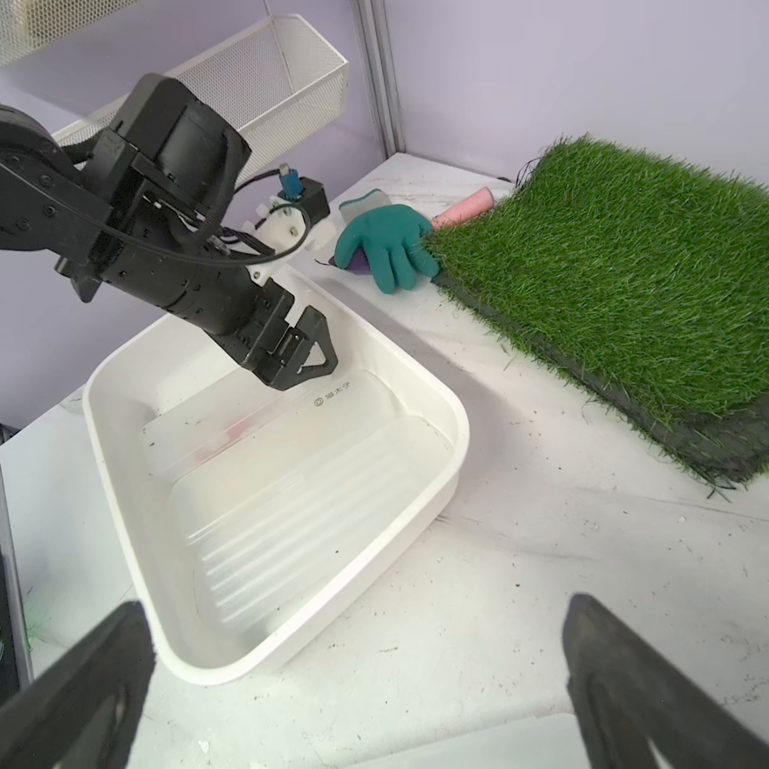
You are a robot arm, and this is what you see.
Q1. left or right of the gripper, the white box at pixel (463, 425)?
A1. Right

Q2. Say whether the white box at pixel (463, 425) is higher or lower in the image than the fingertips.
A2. Higher

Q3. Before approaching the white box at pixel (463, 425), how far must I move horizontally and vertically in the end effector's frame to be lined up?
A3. 7.6 centimeters to the right, then 7.4 centimeters down

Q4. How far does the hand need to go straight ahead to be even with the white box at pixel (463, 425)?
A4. 19.0 centimeters

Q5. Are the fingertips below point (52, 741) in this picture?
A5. No

